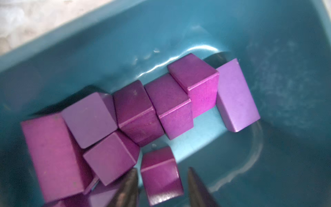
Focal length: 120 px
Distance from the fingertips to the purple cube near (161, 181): 0.007 m.
